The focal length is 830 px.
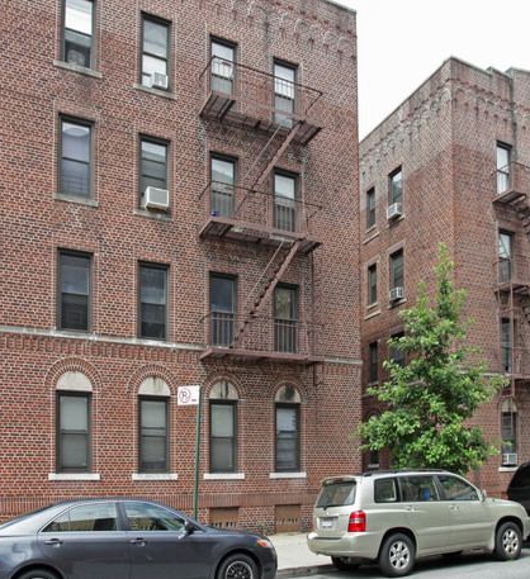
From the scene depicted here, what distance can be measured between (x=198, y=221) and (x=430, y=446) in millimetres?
7325

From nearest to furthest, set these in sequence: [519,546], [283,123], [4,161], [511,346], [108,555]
[108,555] < [519,546] < [4,161] < [283,123] < [511,346]

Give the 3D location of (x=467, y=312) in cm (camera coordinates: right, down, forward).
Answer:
(596, 67, 2433)

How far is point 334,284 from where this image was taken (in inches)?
839

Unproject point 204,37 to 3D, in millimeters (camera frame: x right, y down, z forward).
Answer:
(-1494, -6236, 20243)

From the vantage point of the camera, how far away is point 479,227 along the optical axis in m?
25.1

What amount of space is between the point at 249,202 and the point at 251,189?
43cm

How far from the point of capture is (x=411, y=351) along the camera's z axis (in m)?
19.2

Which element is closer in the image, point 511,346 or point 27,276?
point 27,276

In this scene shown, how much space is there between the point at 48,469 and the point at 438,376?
8.09 metres

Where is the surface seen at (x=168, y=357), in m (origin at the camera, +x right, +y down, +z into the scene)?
(-2.14, 1.50, 18.63)

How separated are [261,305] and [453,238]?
300 inches

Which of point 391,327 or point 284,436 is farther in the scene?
point 391,327

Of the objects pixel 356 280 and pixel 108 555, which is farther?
pixel 356 280

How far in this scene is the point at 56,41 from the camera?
59.8ft

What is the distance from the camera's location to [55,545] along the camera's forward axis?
10087mm

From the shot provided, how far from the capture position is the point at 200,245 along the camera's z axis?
19.5 m

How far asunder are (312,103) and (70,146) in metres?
6.54

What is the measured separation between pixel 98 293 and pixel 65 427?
286 cm

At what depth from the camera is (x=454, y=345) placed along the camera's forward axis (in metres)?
23.6

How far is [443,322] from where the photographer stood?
17495mm

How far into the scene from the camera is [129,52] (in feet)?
62.8

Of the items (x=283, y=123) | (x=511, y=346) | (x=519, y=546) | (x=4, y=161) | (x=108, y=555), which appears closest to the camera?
(x=108, y=555)
